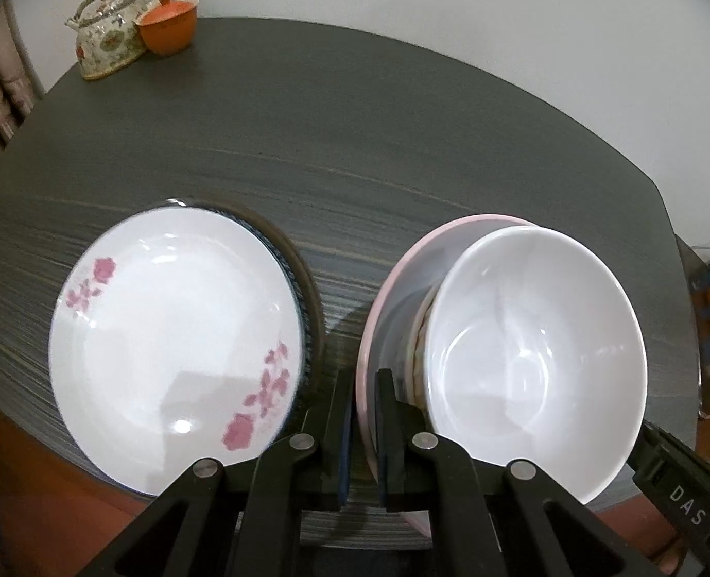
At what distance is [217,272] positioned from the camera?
183 mm

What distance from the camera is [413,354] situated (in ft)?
0.376

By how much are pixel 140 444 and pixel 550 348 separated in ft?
0.801

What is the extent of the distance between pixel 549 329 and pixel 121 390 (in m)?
0.257

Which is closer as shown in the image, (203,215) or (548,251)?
(548,251)

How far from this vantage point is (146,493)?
12.4 centimetres

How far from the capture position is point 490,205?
0.914 ft

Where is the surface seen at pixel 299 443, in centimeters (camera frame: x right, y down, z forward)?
(-1.5, 4.1, 7.7)

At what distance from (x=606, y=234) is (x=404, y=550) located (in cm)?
41.5

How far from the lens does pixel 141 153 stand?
0.761ft

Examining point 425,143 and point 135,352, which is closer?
point 135,352

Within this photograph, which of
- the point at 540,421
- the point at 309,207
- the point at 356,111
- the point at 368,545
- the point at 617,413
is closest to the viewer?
the point at 617,413

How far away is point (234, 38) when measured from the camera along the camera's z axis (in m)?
0.312

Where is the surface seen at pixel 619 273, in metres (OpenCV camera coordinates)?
(0.327, -0.021, 0.298)

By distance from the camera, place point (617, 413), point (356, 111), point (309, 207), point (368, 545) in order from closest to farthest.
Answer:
point (617, 413) → point (368, 545) → point (309, 207) → point (356, 111)

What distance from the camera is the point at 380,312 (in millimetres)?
122

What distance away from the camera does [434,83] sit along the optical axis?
1.096 ft

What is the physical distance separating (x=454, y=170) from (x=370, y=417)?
25.5 cm

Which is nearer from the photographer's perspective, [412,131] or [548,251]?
[548,251]

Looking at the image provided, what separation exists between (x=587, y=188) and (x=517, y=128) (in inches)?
5.02

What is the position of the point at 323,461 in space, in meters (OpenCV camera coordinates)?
(-0.009, 0.045, 0.074)

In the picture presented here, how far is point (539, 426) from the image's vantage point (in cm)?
13.8

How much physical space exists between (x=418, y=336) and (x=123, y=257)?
0.189m
